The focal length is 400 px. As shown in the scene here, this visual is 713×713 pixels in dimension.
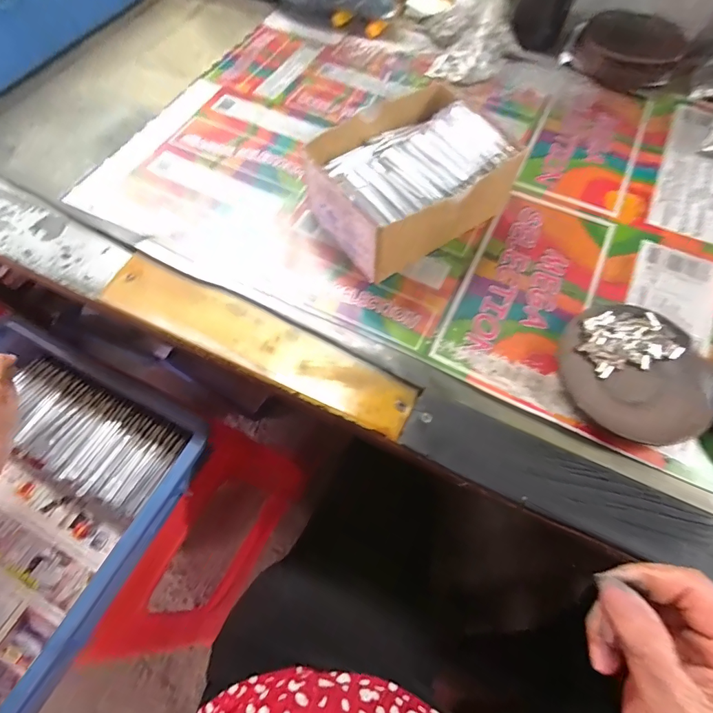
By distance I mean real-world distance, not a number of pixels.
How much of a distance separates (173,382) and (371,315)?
0.800 metres

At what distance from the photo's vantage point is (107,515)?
1.393ft

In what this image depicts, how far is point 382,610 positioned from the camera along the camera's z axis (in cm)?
60.5

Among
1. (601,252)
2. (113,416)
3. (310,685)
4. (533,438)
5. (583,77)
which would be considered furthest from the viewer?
(583,77)

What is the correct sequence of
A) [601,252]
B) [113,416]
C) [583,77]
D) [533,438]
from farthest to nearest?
[583,77] > [113,416] > [601,252] > [533,438]

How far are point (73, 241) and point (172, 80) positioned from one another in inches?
9.50

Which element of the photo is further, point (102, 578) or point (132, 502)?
point (132, 502)

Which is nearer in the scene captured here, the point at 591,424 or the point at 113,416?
the point at 591,424

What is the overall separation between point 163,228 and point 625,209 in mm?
458

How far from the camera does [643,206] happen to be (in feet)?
1.325

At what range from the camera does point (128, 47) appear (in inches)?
19.20

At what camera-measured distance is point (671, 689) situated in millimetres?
180

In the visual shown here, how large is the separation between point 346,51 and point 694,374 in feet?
1.741

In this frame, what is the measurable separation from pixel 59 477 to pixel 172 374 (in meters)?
0.600

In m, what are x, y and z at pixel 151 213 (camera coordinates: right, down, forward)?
(-0.200, -0.140, 0.390)

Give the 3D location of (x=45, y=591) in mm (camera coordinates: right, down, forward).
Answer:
(-307, 232, 394)

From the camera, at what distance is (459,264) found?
0.372 m

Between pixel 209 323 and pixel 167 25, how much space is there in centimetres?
46.3

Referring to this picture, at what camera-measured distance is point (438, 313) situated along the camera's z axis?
34.9 cm

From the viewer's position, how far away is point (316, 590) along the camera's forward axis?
57.2cm

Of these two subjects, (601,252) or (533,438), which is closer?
(533,438)

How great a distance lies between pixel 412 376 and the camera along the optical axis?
0.320 meters

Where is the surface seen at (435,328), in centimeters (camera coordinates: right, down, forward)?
(6.7, -2.4, 34.1)
